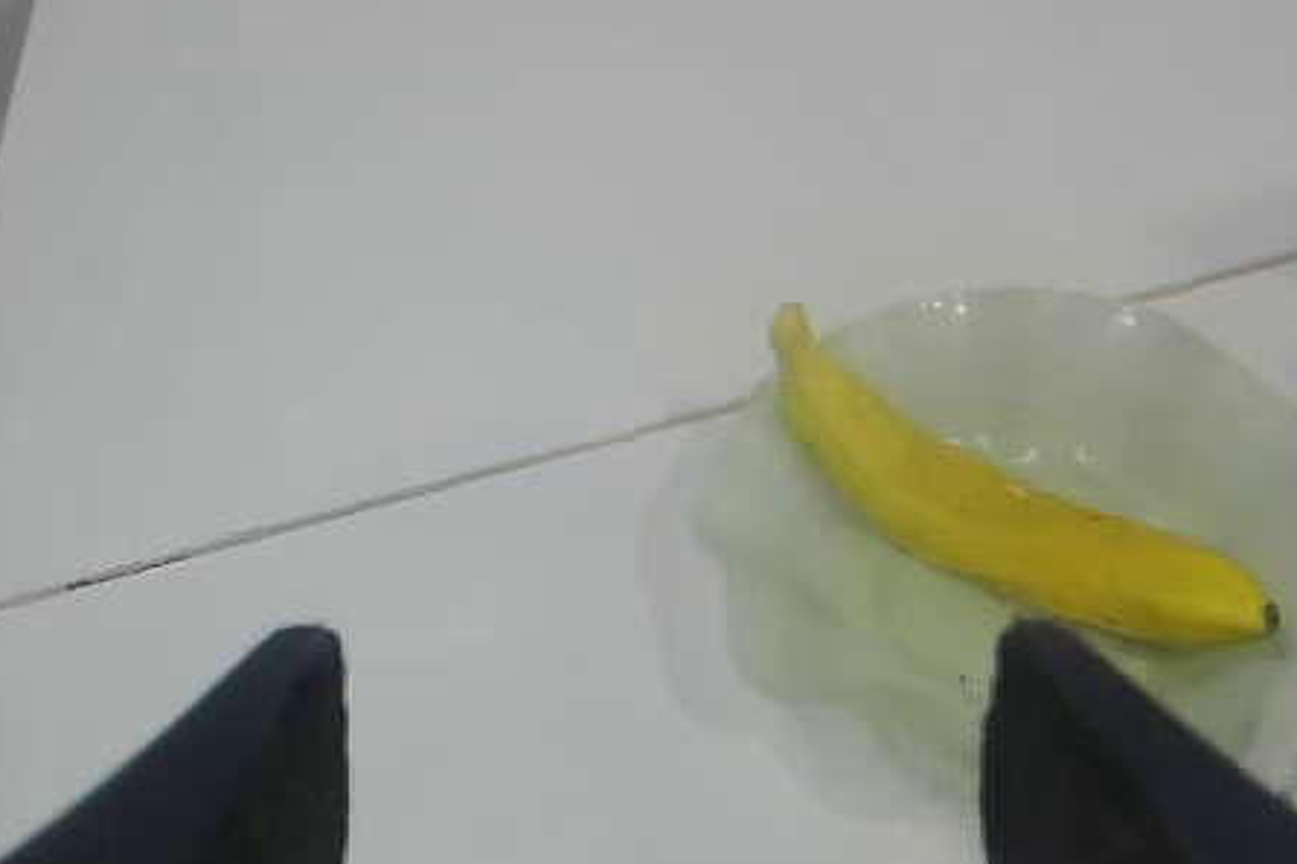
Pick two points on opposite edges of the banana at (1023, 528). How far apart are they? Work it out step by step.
Actual size ≈ 17.6 cm
Edges: (780, 385), (1221, 645)
Apparent size = √((1221 − 780)² + (645 − 385)²) = 512 px
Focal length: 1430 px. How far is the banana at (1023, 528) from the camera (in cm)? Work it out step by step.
Distance from the camera = focal length × actual size ÷ apparent size = 1430 × 17.6 ÷ 512 = 49.2 cm
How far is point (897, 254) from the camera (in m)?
0.678
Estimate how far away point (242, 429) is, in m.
0.680
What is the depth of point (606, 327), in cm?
68.2
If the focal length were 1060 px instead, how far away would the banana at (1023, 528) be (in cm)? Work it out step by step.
Distance from the camera = focal length × actual size ÷ apparent size = 1060 × 17.6 ÷ 512 = 36.4 cm
